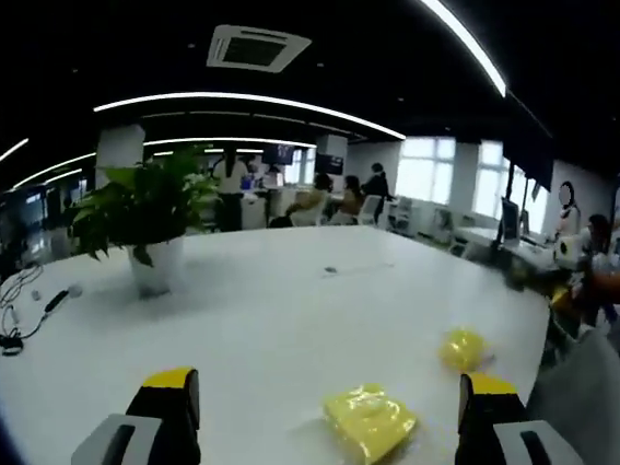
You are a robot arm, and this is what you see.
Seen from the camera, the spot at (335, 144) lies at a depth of 5.9 m.
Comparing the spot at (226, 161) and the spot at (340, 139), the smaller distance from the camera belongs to the spot at (226, 161).
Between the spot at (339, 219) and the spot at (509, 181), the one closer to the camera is the spot at (509, 181).
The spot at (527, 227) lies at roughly 1.4 m from the camera.
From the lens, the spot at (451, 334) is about 0.3 m away.
